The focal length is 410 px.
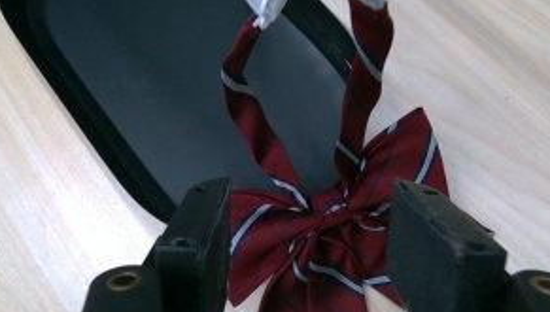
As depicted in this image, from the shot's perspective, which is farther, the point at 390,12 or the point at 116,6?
the point at 116,6

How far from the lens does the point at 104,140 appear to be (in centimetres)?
26.8

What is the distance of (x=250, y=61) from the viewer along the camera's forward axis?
0.270 metres

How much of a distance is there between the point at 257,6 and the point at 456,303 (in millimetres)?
100

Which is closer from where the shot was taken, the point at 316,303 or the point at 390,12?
the point at 316,303

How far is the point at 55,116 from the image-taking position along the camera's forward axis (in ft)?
0.917

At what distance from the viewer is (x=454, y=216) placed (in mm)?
81

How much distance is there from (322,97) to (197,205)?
181 millimetres

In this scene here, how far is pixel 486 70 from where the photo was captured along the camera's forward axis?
25.2 cm

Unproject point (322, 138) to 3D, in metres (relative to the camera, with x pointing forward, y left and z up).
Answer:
(0.249, -0.028, 0.010)

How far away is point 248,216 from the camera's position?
7.77 inches

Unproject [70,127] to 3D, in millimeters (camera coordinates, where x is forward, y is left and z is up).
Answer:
(276, 138, 19)

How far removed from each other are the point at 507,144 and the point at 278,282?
0.152 m

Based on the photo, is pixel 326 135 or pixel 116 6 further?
pixel 116 6

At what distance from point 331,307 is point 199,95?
0.153 metres

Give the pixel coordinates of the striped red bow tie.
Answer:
(324, 244)

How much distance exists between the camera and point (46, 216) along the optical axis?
259 millimetres

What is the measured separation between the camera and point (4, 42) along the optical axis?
30.4 centimetres
